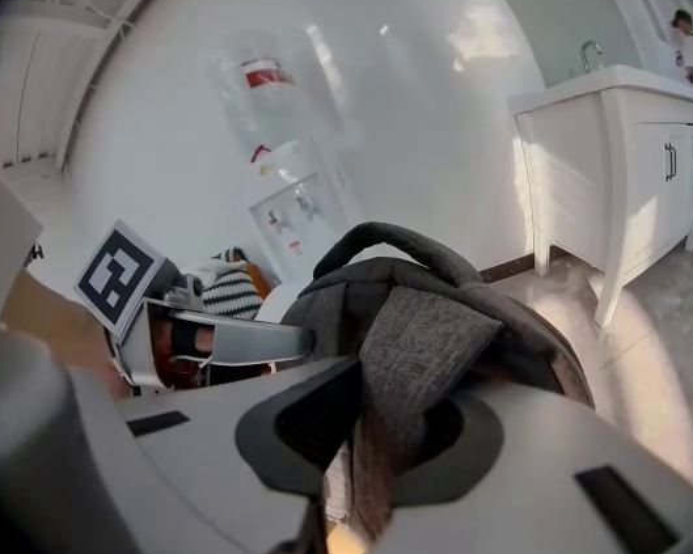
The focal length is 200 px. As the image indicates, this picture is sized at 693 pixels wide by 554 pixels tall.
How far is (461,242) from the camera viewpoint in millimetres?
770

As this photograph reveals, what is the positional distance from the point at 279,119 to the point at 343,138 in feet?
0.89

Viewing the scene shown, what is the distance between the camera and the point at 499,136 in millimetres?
522

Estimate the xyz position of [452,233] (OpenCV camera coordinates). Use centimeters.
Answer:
(45.3, -18.1, 75.9)

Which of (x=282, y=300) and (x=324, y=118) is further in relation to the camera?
(x=324, y=118)

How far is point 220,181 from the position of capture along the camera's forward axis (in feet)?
2.67

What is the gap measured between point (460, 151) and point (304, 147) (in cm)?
58.6

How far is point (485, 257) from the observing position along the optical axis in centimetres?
77.7

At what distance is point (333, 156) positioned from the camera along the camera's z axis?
694 millimetres

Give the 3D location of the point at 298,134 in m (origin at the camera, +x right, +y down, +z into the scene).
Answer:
(-0.159, -0.432, 0.514)

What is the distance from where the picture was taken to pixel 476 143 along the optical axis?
22.08 inches

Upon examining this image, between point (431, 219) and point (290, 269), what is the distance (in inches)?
23.08

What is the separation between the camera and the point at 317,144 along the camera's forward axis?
439mm

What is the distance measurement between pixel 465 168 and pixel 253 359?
0.86 m

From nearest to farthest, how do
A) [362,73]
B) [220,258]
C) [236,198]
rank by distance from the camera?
[362,73]
[236,198]
[220,258]

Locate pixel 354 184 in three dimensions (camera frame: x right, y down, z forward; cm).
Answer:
(2.6, -37.0, 73.4)

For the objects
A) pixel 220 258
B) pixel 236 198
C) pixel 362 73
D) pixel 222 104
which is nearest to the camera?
pixel 222 104

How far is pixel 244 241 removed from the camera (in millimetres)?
959

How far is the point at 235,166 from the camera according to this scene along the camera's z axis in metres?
0.77

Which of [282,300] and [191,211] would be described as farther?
[191,211]

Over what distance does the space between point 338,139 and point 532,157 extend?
2.563ft

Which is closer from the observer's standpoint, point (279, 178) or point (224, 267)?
point (279, 178)

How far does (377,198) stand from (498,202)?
51.8 cm
